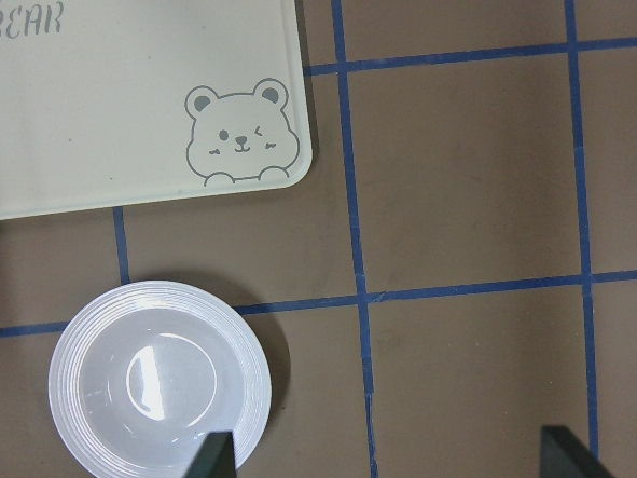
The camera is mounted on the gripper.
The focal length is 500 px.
the plate @ x=158, y=367 side relative to gripper (left/right): left
the plate @ x=158, y=367 offset from the gripper tips along pointing direction: 36 cm
